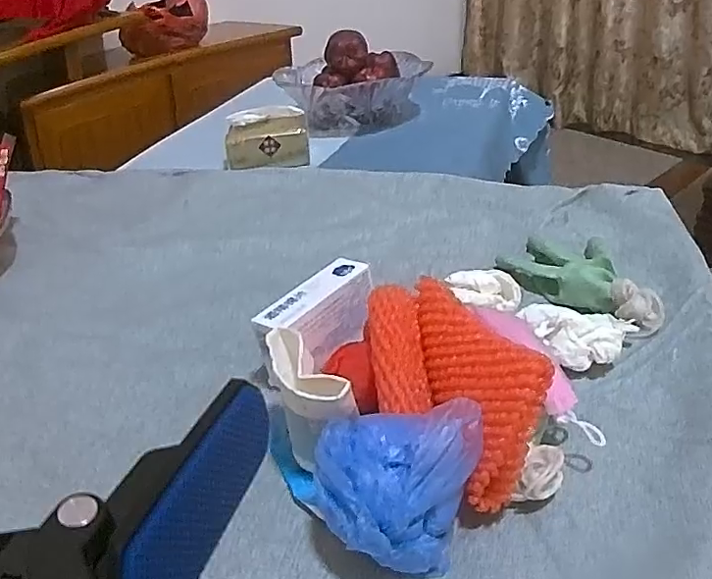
What distance is the point at [235, 102] from the camera at? [centimeters] ~118.0 cm
What's the distance from my viewpoint to the point at [544, 234]? [centimeters] ~58.5 cm
Now determine: the point at [668, 459] or the point at [109, 236], which is farther from the camera? the point at [109, 236]
i need the depth for the point at [68, 265]
[centimeters] ~64.5 cm
How far back from the lens is the point at [205, 184]? [centimeters] ~78.5 cm
How far off is the point at [453, 439] from whoever took this picture? [centimeters] ~28.6 cm
What's the 3D distance the point at [668, 459] to the point at [68, 265]? [centimeters] ~62.6 cm
